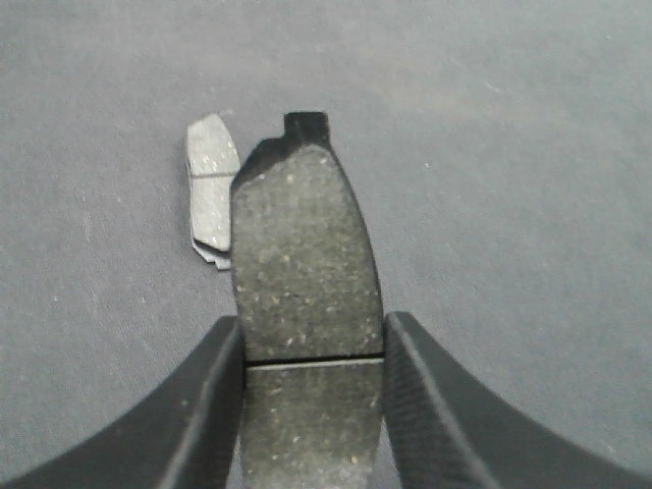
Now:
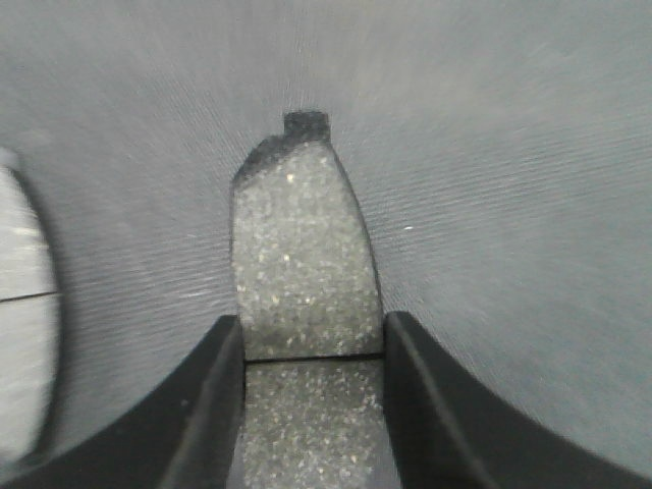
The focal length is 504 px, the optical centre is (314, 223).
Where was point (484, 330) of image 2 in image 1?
[481, 206]
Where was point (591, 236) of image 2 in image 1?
[539, 163]
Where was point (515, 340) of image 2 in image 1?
[502, 213]
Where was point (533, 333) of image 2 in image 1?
[512, 210]
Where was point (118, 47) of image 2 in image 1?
[271, 64]
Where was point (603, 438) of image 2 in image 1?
[568, 272]
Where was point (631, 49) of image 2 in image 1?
[545, 76]
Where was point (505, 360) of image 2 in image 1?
[497, 223]
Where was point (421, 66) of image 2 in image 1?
[429, 79]
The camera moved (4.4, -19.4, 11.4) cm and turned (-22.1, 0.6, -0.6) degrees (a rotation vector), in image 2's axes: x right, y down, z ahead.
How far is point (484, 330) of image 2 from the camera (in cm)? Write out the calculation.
Match in image 1: (481, 206)
Lens distortion: small
Corrected for the turn = (481, 206) rotated by (22.1, -0.6, 0.6) degrees = (492, 1)
Disparity in y = 1 − 330 = -329 px
Pixels from centre = 1 − 223 = -222 px
Depth = (focal length × move down − pixels from centre × move ahead) / disparity = (504 × (-19.4) − (-222) × 11.4) / (-329) = (-9777.6 − (-2530.8)) / (-329) = -7246.8 / (-329) = 22.0 cm
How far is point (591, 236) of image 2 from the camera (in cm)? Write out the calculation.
Match in image 1: (539, 163)
Lens distortion: small
Corrected for the turn = (539, 163) rotated by (22.1, -0.6, 0.6) degrees = (564, -51)
Disparity in y = -51 − 236 = -287 px
Pixels from centre = -51 − 223 = -274 px
Depth = (focal length × move down − pixels from centre × move ahead) / disparity = (504 × (-19.4) − (-274) × 11.4) / (-287) = (-9777.6 − (-3123.6)) / (-287) = -6654 / (-287) = 23.2 cm
